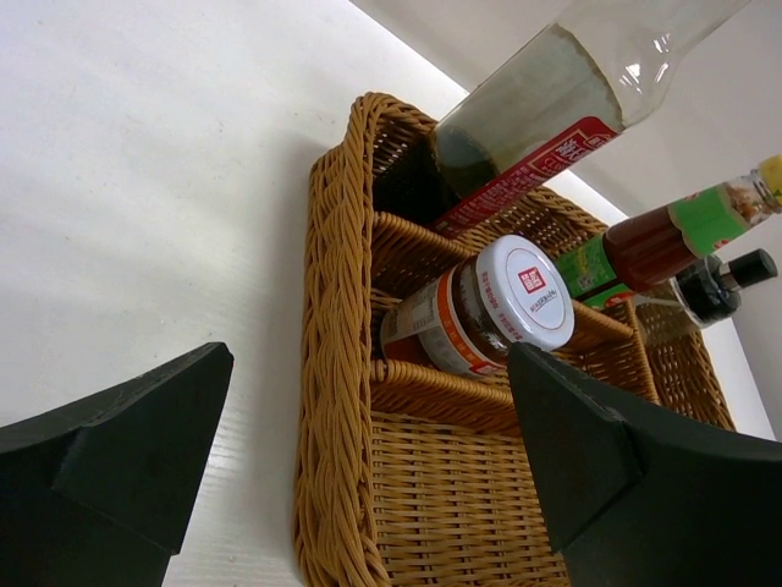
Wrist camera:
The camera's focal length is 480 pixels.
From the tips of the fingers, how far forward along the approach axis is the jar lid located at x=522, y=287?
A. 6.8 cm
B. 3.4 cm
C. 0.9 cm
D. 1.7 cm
A
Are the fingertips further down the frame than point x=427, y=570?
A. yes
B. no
B
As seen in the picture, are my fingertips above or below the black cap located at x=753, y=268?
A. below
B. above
A
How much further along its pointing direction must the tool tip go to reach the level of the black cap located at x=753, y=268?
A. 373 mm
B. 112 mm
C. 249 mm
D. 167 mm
D
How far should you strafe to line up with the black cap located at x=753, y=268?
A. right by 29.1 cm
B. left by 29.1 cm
A
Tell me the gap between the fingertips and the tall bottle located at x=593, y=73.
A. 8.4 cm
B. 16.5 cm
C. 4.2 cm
B
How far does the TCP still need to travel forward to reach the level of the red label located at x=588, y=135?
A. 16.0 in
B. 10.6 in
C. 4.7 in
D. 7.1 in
C
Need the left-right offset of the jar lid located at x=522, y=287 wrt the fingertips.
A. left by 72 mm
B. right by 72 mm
B
